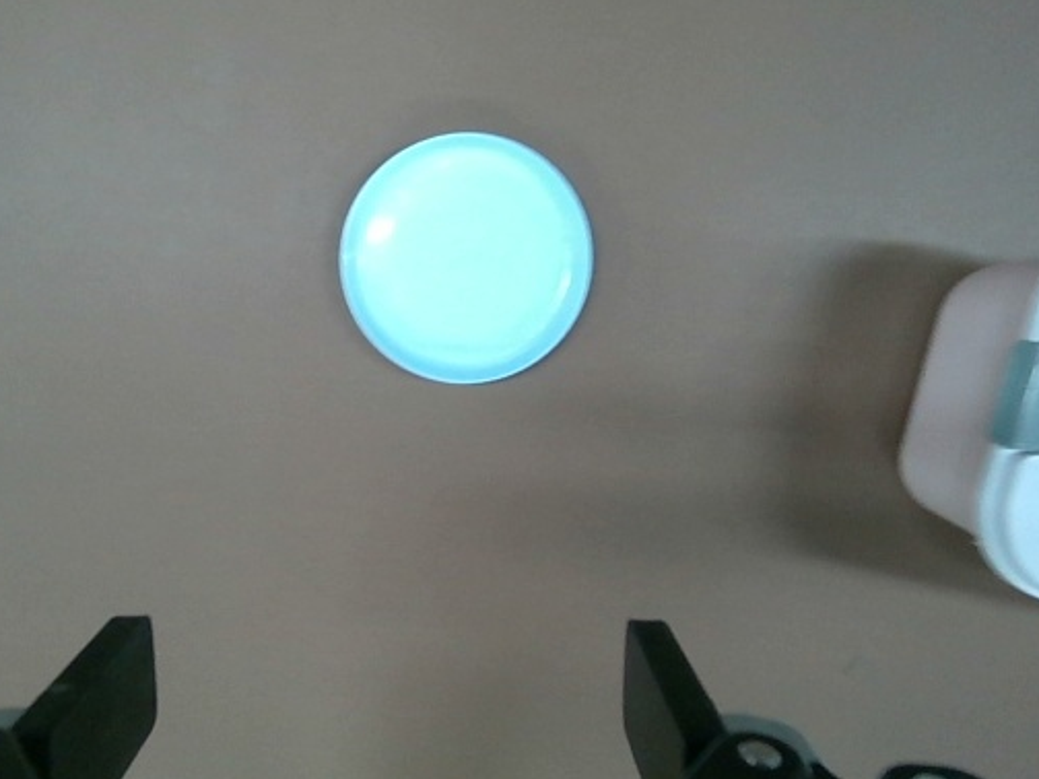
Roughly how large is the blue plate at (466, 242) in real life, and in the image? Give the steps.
True size ≈ 18.9 cm
Opposite edges: (341, 257), (592, 257)
Size in pixels = 592 - 341 = 251 px
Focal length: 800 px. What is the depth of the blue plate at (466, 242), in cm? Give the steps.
Depth = focal length × true size / size in pixels = 800 × 18.9 / 251 = 60.2 cm
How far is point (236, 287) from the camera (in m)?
0.616
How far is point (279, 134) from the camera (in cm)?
60.5
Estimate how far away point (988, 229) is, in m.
0.614
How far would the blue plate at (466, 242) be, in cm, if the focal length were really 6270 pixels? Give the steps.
Depth = focal length × true size / size in pixels = 6270 × 18.9 / 251 = 472.1 cm
